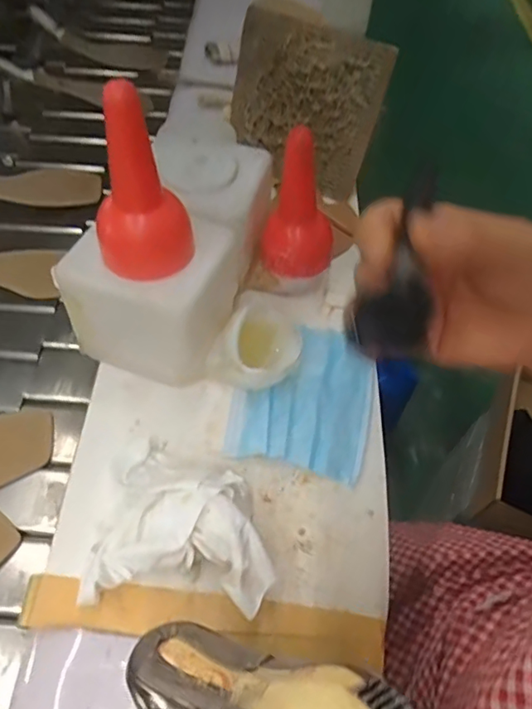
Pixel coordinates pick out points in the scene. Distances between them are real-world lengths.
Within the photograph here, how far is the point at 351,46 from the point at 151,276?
32.8 centimetres

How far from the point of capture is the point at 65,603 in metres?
0.37

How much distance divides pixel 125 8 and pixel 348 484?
3.047 ft

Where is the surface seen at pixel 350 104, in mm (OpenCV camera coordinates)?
(90, -267, 567)

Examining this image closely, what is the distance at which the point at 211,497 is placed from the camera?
36.6 centimetres

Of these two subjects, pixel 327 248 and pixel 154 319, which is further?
pixel 327 248

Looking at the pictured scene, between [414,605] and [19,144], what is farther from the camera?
[19,144]

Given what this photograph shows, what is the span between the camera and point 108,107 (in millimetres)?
325

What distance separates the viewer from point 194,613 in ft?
1.23

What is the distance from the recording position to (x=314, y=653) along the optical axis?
36.6cm

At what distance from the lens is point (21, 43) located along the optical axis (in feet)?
2.86

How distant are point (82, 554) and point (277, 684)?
0.654 ft

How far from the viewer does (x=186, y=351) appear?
1.438 ft

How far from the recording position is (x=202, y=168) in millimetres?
476

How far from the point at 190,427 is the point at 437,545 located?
0.996 feet

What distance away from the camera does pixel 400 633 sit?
506mm

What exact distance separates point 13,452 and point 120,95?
332 mm

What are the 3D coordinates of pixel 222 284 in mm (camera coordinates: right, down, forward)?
(-37, -60, 451)

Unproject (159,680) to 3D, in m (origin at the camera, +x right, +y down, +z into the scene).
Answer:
(-0.058, 0.178, 0.290)

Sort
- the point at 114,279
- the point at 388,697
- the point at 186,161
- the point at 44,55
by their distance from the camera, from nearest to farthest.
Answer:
the point at 388,697 → the point at 114,279 → the point at 186,161 → the point at 44,55

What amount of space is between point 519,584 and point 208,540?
28.3 centimetres

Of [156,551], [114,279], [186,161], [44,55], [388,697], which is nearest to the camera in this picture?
[388,697]

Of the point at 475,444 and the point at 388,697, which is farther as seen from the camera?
the point at 475,444
